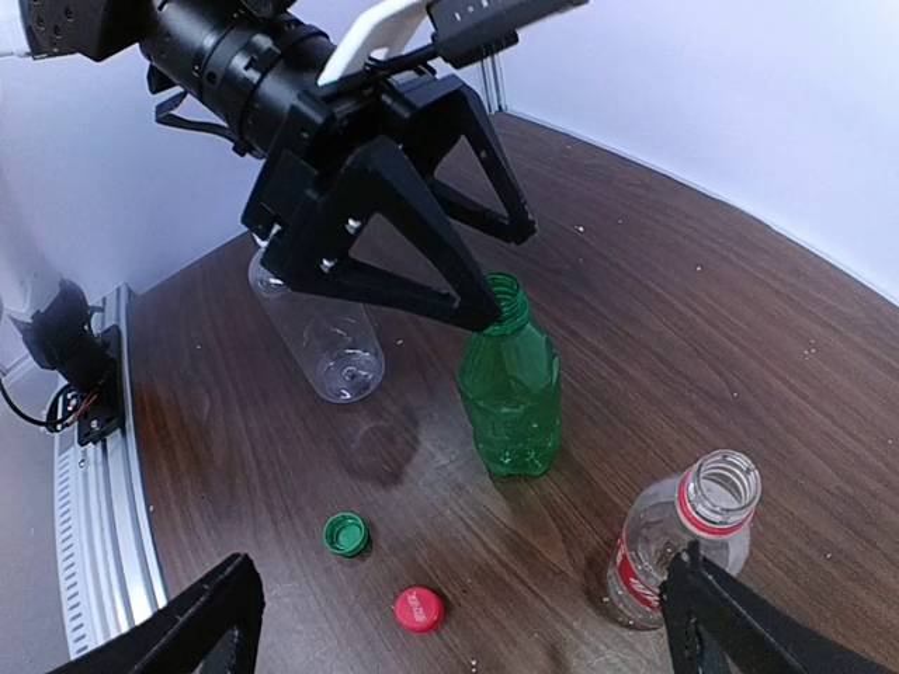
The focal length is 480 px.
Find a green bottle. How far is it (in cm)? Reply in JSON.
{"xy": [510, 364], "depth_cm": 24.1}
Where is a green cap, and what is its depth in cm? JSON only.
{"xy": [344, 530], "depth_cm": 31.6}
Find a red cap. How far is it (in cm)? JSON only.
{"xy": [419, 607], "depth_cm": 26.2}
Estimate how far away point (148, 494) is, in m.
0.363
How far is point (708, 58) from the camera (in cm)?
43.5
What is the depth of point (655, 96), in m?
0.534
